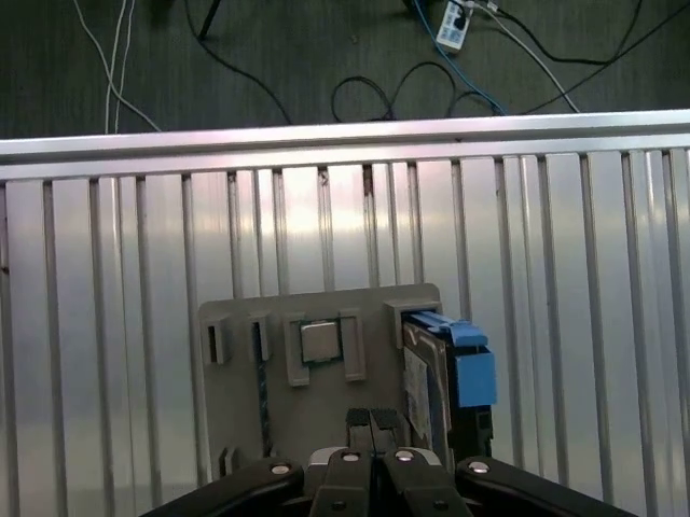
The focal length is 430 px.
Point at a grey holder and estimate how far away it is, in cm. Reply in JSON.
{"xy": [246, 415], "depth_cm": 36.2}
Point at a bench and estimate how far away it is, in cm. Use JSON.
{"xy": [129, 323], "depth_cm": 37.0}
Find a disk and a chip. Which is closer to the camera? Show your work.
Disk: at (430, 371), depth ≈ 25.2 cm
Chip: at (320, 343), depth ≈ 35.8 cm
Compare the depths: 25.2 < 35.8
Closer: disk
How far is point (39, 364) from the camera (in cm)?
36.5
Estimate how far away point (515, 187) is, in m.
0.387
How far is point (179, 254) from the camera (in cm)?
37.3
